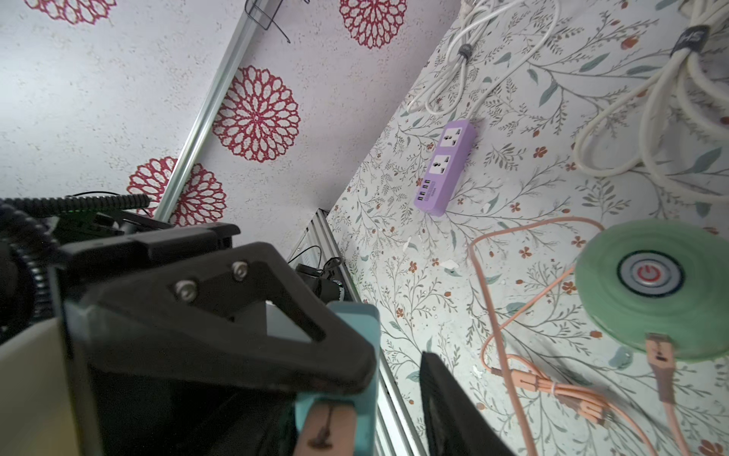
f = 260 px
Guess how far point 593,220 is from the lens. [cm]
28.8
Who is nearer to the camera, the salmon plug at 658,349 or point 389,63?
salmon plug at 658,349
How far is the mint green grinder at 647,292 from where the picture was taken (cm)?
16.5
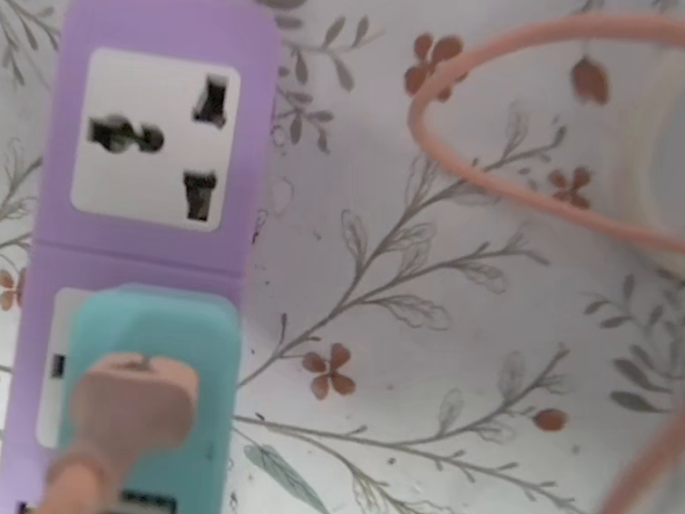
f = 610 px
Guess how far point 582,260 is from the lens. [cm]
18.0
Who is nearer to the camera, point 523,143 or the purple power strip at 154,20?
purple power strip at 154,20
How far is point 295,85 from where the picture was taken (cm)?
16.7
